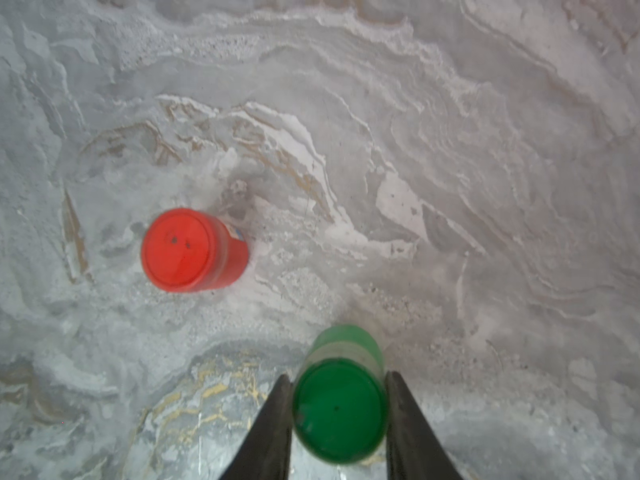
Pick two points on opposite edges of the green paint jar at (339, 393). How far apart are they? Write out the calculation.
True size: about 2.7 cm
Edges: (293, 398), (384, 390)
Size in pixels = sqrt((384 - 293)^2 + (398 - 390)^2) = 91 px
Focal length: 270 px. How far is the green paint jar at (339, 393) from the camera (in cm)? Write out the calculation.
Depth = focal length * true size / size in pixels = 270 * 2.7 / 91 = 8.0 cm
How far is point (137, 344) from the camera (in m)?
0.14
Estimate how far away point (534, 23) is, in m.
0.15
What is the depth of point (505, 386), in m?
0.12
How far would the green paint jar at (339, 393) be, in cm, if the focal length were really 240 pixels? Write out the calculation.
Depth = focal length * true size / size in pixels = 240 * 2.7 / 91 = 7.1 cm
